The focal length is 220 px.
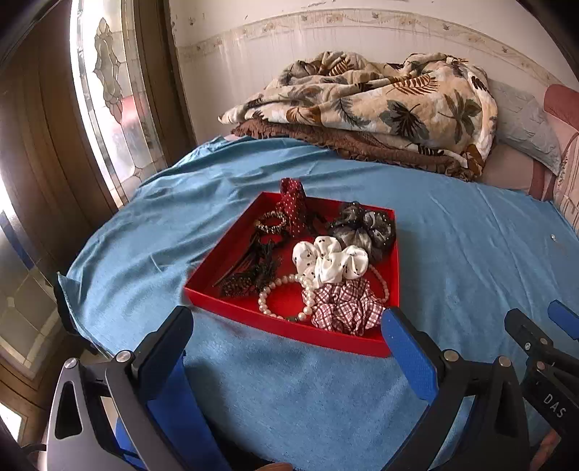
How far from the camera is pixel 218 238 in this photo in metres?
0.357

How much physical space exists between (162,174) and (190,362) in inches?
24.25

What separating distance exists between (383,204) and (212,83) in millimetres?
1082

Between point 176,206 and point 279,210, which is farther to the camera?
point 176,206

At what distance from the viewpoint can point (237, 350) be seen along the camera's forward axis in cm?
20.8

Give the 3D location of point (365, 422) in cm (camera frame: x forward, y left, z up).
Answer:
(14.8, -7.3, -16.7)

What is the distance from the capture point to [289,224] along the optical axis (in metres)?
0.341

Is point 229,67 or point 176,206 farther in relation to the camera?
point 229,67

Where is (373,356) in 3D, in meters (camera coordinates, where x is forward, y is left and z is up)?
(0.195, -0.088, -0.116)

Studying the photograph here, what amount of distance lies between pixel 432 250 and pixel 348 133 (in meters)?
0.435

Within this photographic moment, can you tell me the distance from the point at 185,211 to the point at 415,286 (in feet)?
1.509

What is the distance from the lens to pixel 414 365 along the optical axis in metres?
0.070

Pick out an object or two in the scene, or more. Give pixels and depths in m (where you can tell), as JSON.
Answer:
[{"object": "pearl bracelet", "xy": [275, 294]}, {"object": "dark grey scrunchie", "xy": [366, 225], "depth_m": 0.298}, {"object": "stained-glass window", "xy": [109, 91]}, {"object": "red tray", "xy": [290, 332], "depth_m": 0.210}, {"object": "white dotted scrunchie", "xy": [329, 261], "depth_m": 0.238}, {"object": "red dotted scrunchie", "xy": [293, 207], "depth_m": 0.315}]

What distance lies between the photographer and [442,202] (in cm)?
40.2

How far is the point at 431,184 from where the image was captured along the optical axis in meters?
0.464

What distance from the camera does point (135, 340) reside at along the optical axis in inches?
8.92

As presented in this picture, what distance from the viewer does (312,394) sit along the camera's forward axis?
17.7 centimetres

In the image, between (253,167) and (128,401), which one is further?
(253,167)
